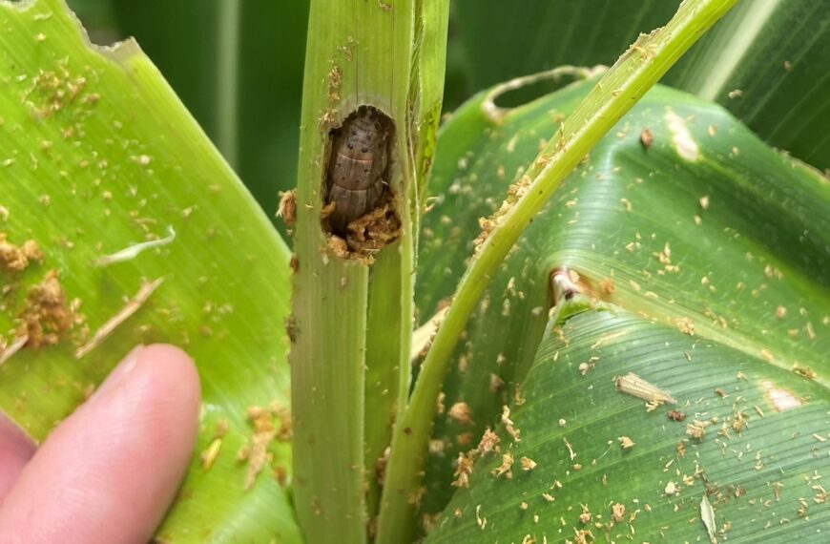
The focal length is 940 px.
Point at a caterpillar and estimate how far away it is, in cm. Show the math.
Location: (358, 166)
Endpoints: (342, 234), (371, 107)
Apparent size = √((371 − 342)² + (234 − 107)²) = 130 px
Real size ≈ 1.4 cm
Distance = focal length × real size / apparent size = 940 × 1.4 / 130 = 10.1 cm
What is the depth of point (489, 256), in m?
0.114
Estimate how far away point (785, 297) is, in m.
0.137
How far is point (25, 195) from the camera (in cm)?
13.8
